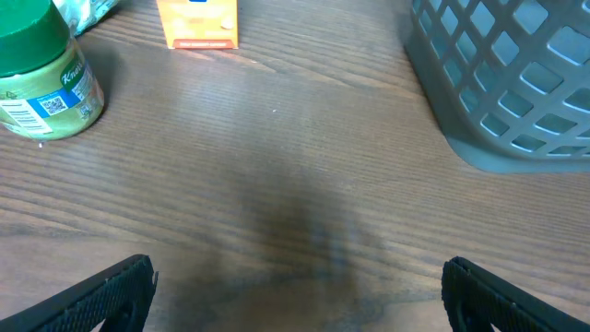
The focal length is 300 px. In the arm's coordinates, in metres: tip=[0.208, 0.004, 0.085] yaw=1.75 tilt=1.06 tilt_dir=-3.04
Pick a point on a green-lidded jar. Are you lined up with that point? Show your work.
Green-lidded jar: pixel (52, 100)
Going straight down, the gripper lands at: (272, 316)
Gap right in the picture ≈ -0.152 m
Gap up in the picture ≈ 0.117 m
Picture right, in the arm's axes = (cos(yaw), sin(yaw)) = (cos(1.75), sin(1.75)) = (-0.178, 0.984)
Picture up, in the arm's axes = (-sin(yaw), cos(yaw)) = (-0.984, -0.178)
Move = gap right × picture right + gap up × picture up = -0.152 × (-0.178, 0.984) + 0.117 × (-0.984, -0.178) = (-0.088, -0.170) m
Goal = tip + move = (0.208, 0.004) + (-0.088, -0.170) = (0.120, -0.166) m
Distance to move = √((-0.088)² + (-0.170)²) = 0.191 m
Lined up (within 0.02 m)? 0.191 ≥ 0.02, so no
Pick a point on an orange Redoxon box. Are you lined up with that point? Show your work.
Orange Redoxon box: pixel (199, 21)
Going straight down, the gripper lands at: (272, 316)
Gap right in the picture ≈ -0.080 m
Gap up in the picture ≈ 0.235 m
Picture right, in the arm's axes = (cos(yaw), sin(yaw)) = (cos(1.75), sin(1.75)) = (-0.178, 0.984)
Picture up, in the arm's axes = (-sin(yaw), cos(yaw)) = (-0.984, -0.178)
Move = gap right × picture right + gap up × picture up = -0.080 × (-0.178, 0.984) + 0.235 × (-0.984, -0.178) = (-0.217, -0.121) m
Goal = tip + move = (0.208, 0.004) + (-0.217, -0.121) = (-0.009, -0.117) m
Distance to move = √((-0.217)² + (-0.121)²) = 0.248 m
Lined up (within 0.02 m)? 0.248 ≥ 0.02, so no
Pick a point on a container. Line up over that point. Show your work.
Container: pixel (531, 129)
Going straight down, the gripper lands at: (272, 316)
Gap right in the picture ≈ 0.178 m
Gap up in the picture ≈ 0.119 m
Picture right, in the arm's axes = (cos(yaw), sin(yaw)) = (cos(1.75), sin(1.75)) = (-0.178, 0.984)
Picture up, in the arm's axes = (-sin(yaw), cos(yaw)) = (-0.984, -0.178)
Move = gap right × picture right + gap up × picture up = 0.178 × (-0.178, 0.984) + 0.119 × (-0.984, -0.178) = (-0.149, 0.154) m
Goal = tip + move = (0.208, 0.004) + (-0.149, 0.154) = (0.059, 0.158) m
Distance to move = √((-0.149)² + 0.154²) = 0.214 m
Already lined up (within 0.02 m)? 0.214 ≥ 0.02, so no
